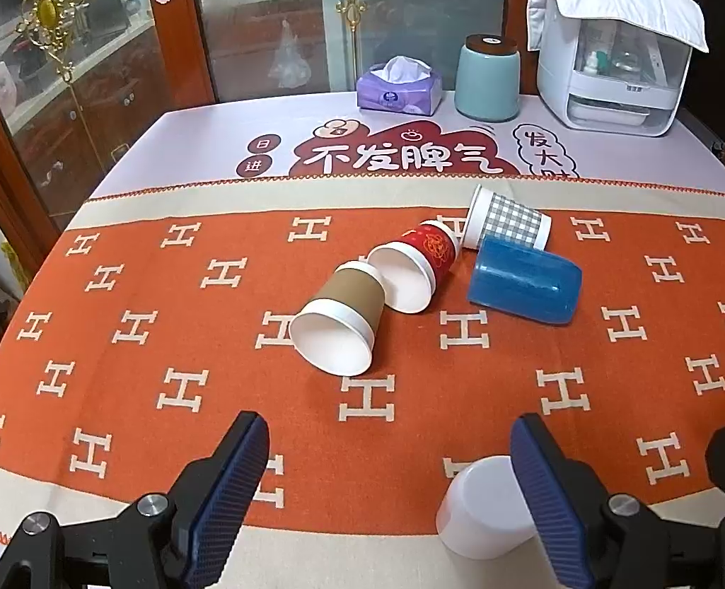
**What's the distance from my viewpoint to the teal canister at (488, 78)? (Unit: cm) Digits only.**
64.1

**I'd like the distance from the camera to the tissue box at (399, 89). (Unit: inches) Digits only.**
27.5

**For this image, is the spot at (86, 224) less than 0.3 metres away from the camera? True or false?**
False.

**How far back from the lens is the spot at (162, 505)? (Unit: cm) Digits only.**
7.6

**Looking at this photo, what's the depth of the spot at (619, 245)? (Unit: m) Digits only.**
0.477

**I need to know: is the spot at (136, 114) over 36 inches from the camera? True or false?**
True.

